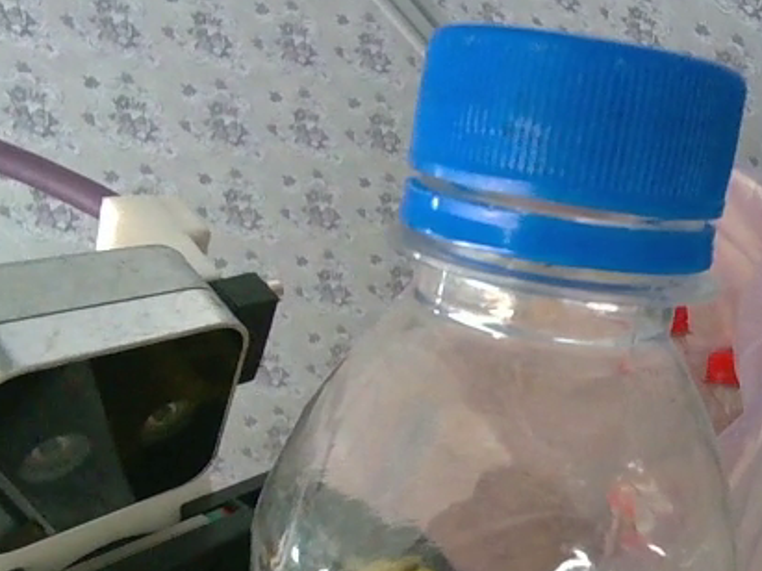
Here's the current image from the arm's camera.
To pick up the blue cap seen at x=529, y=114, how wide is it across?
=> Roughly 2.0 cm.
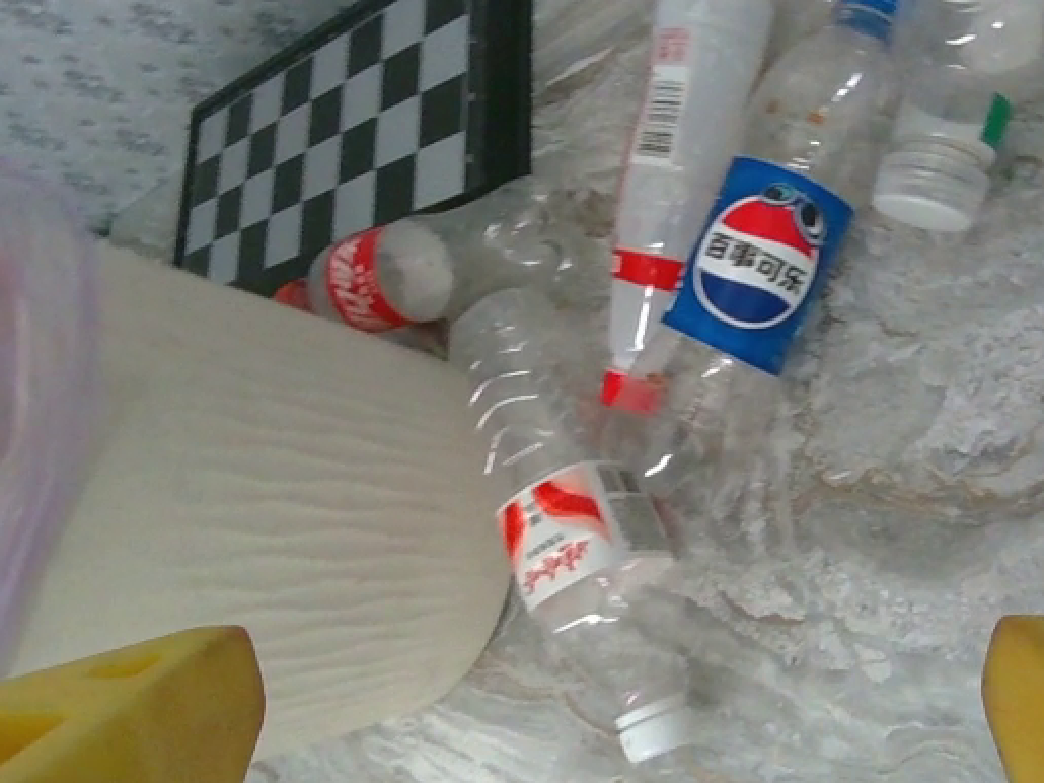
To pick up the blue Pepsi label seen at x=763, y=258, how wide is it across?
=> Roughly 5.4 cm.
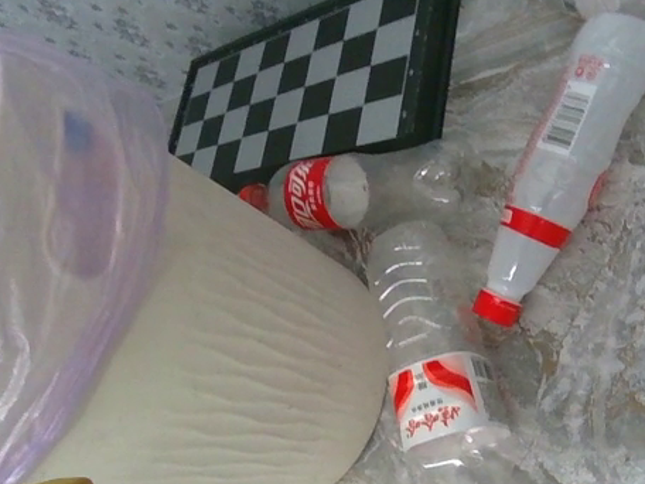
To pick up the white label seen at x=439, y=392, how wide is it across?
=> Roughly 6.3 cm.
